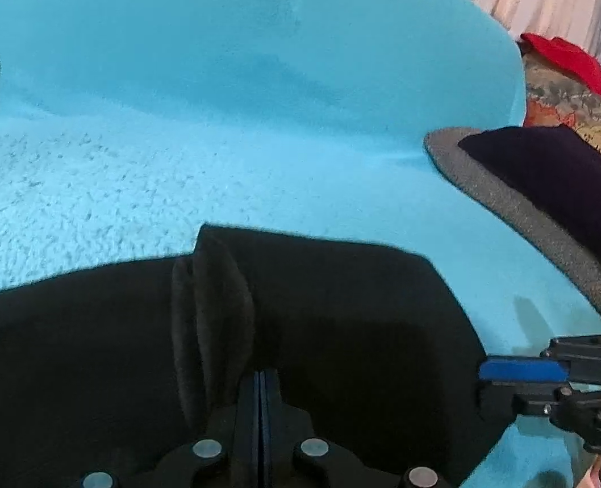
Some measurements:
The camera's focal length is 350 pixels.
- point (278,464) observed depth: 6.9 cm
- point (359,483) or the turquoise fleece blanket seen at (169,104) farther away: The turquoise fleece blanket seen at (169,104)
- point (542,179) to point (305,486) straight line: 70.1 cm
- point (305,486) depth value: 6.3 cm
- measured depth of point (505,320): 29.5 cm
- spatial distance point (505,320) to the turquoise fleece blanket seen at (169,104): 52.4 cm
- which farther point (542,179) vs point (535,323): Point (542,179)
- point (400,124)–point (278,464) distance: 73.2 cm
